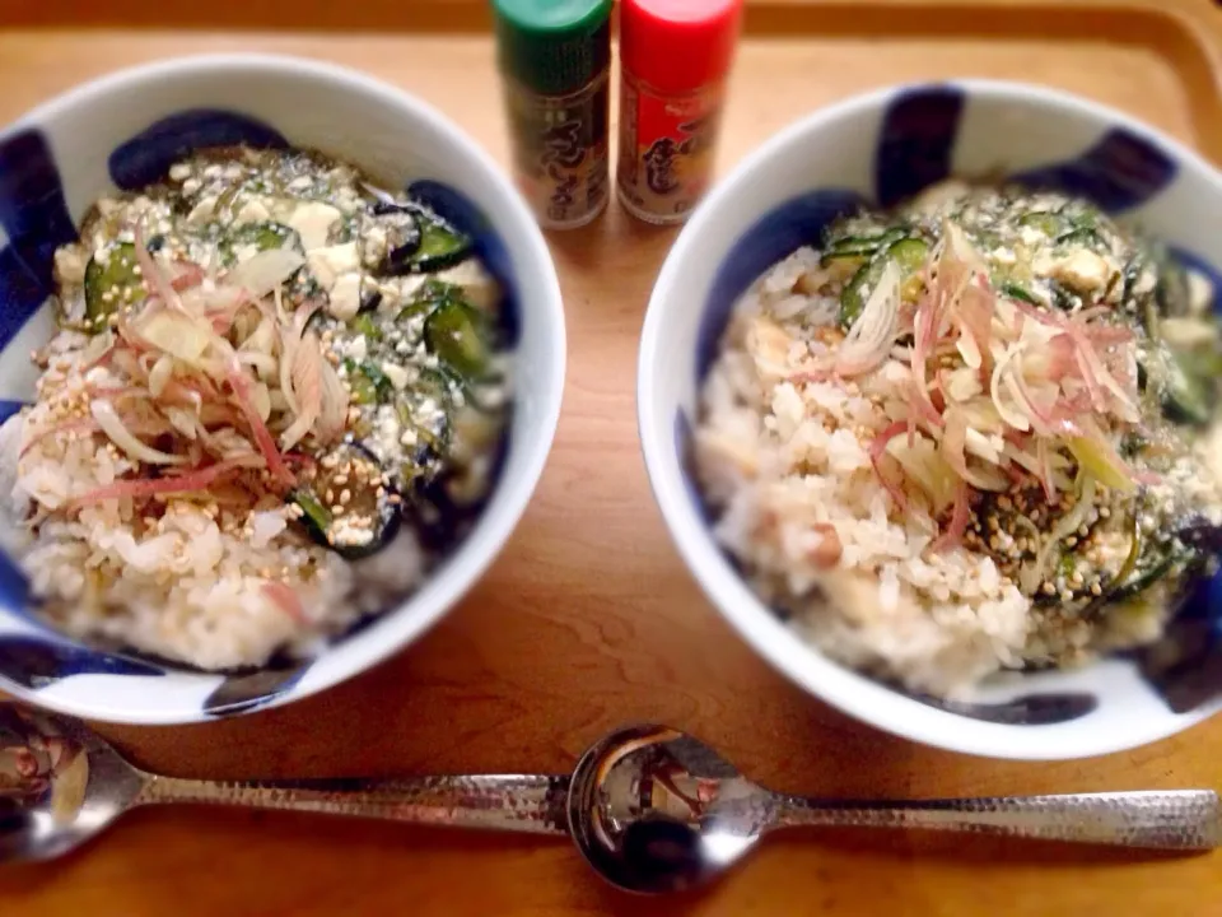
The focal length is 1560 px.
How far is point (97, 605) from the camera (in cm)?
42.8
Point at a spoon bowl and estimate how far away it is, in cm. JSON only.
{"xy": [662, 810], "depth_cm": 45.4}
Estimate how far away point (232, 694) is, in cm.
41.0
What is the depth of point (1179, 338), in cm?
45.7
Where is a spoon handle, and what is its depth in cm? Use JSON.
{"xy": [391, 797], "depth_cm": 44.9}
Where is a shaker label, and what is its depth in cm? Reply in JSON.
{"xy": [561, 152], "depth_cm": 49.9}
